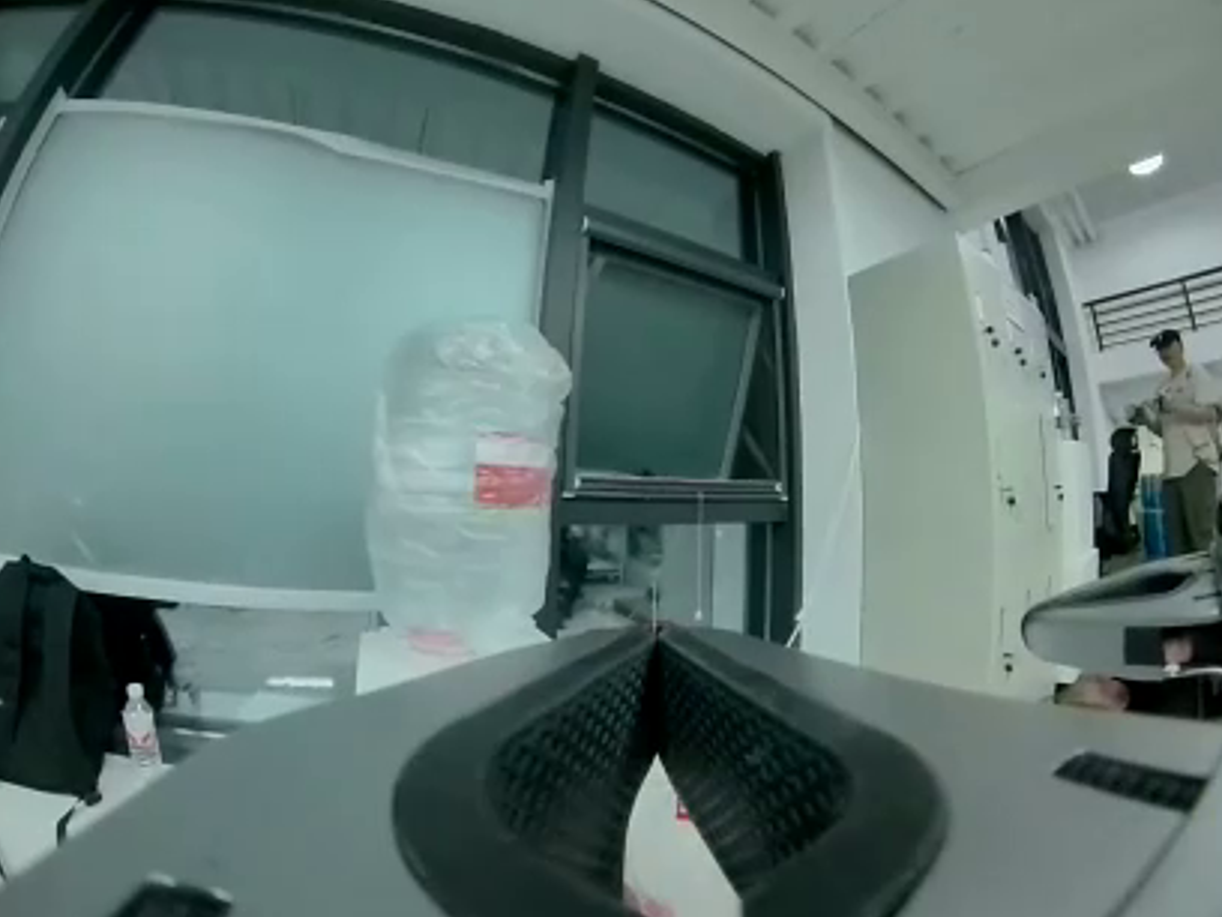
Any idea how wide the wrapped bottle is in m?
0.244 m
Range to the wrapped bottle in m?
0.545 m
